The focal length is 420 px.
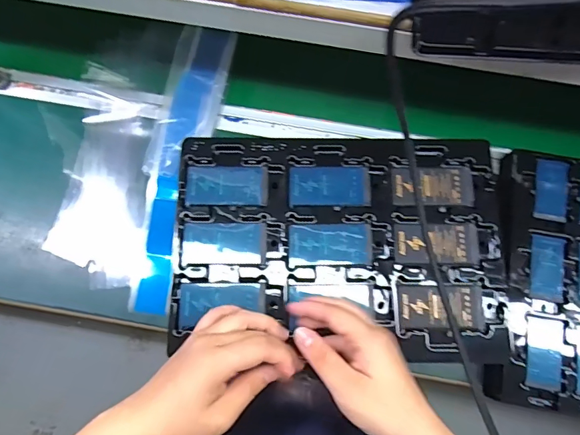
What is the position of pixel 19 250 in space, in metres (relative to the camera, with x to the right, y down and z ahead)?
(-0.369, 0.045, 0.570)

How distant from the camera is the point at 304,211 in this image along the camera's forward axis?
42.8 cm

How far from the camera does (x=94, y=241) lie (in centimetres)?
57.6

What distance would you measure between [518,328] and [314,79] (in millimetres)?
451

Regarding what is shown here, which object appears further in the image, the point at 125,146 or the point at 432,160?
the point at 125,146

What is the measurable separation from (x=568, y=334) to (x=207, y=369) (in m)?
0.458

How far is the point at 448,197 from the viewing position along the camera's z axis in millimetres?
430

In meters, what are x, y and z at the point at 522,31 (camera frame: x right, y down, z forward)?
(0.215, -0.172, 0.387)

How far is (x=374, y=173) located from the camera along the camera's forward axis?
0.439 metres

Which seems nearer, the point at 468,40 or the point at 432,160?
the point at 468,40

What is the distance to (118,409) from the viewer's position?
304mm

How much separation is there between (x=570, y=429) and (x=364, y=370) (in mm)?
1146

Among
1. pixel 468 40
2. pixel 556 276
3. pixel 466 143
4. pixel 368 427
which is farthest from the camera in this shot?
pixel 556 276

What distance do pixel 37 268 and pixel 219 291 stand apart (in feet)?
1.051

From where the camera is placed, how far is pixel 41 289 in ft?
1.879

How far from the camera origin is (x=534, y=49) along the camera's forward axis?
1.282ft

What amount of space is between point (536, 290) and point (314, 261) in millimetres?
311

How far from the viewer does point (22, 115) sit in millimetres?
604

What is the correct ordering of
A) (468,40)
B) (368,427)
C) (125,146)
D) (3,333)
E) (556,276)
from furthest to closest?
(3,333), (125,146), (556,276), (468,40), (368,427)

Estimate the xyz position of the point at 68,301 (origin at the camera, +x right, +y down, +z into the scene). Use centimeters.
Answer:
(-30.1, 11.4, 56.9)

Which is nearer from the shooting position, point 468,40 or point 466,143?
point 468,40

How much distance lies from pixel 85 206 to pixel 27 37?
0.856 ft

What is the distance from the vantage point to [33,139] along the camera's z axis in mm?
594
